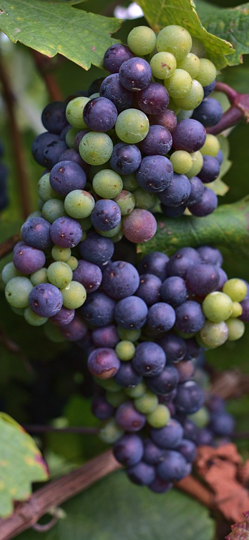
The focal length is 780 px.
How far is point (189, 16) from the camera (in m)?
0.31
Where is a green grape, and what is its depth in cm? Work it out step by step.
Location: (174, 41)
Endpoints: (159, 33), (190, 48)
Apparent span = √((190 - 159)² + (48 - 33)²) = 34 px
Actual span ≈ 1.3 cm
Depth = focal length · actual span / apparent span = 780 · 1.3 / 34 = 29.8 cm
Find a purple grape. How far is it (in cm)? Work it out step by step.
Location: (154, 173)
Endpoints: (146, 190), (163, 155)
Apparent span = √((163 - 146)² + (190 - 155)²) = 39 px
Actual span ≈ 1.5 cm
Depth = focal length · actual span / apparent span = 780 · 1.5 / 39 = 30.0 cm
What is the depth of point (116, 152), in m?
0.29
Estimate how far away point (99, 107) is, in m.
0.28
